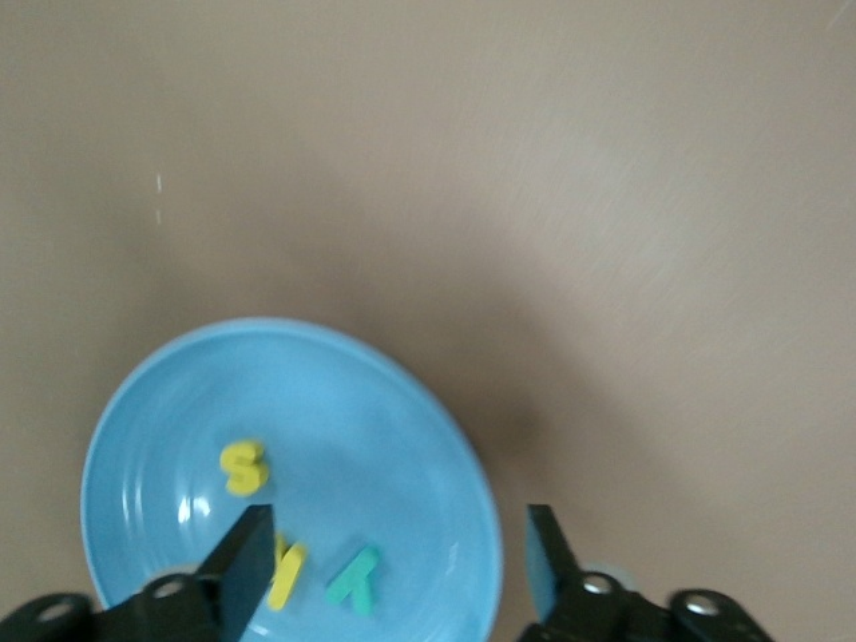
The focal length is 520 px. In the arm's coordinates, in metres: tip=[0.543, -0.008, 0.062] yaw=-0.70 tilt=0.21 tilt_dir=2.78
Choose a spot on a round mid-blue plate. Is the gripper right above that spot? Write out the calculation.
Round mid-blue plate: pixel (372, 464)
Spot straight below the gripper: (437, 447)
Offset right in the image ≈ -0.031 m
Offset up in the image ≈ -0.012 m
Image right, in the arm's axes = (cos(yaw), sin(yaw)) = (cos(-0.70), sin(-0.70)) = (0.765, -0.644)
Image up, in the arm's axes = (-sin(yaw), cos(yaw)) = (0.644, 0.765)
Move = offset right · image right + offset up · image up = -0.031 · (0.765, -0.644) + (-0.012) · (0.644, 0.765) = (-0.031, 0.011) m
New position = tip + move = (0.543, -0.008) + (-0.031, 0.011) = (0.512, 0.003) m
Length of the move = √((-0.031)² + 0.011²) = 0.033 m
Lined up (within 0.02 m)? 0.033 ≥ 0.02, so no
